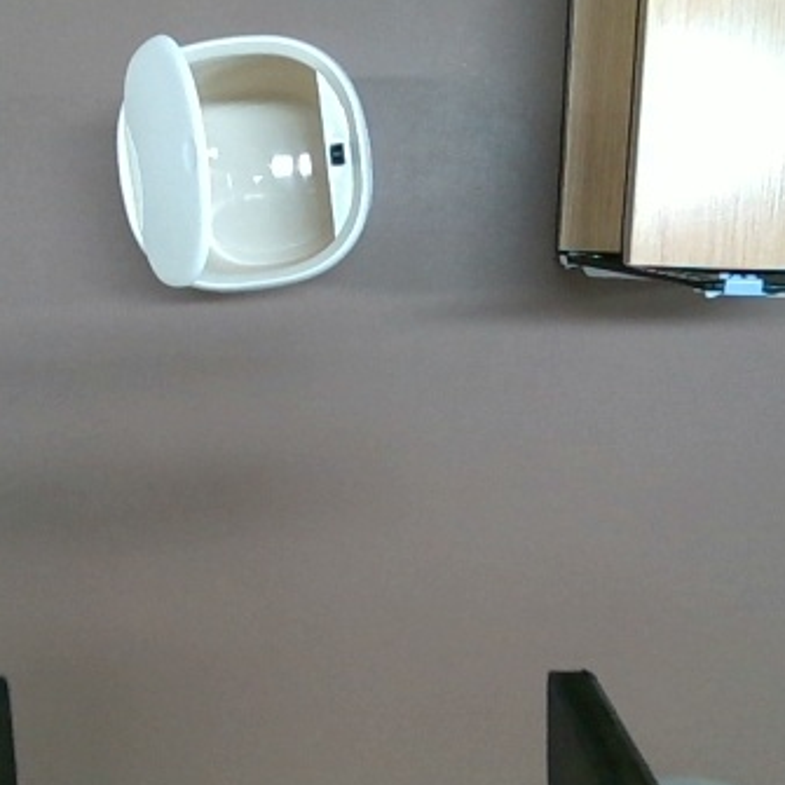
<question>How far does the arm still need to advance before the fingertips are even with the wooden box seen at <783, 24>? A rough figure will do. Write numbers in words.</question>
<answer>Thirty-one centimetres</answer>
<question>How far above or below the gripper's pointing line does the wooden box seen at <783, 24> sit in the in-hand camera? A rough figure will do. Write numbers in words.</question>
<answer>Up: eighteen centimetres</answer>
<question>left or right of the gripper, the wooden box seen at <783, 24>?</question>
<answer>Right</answer>
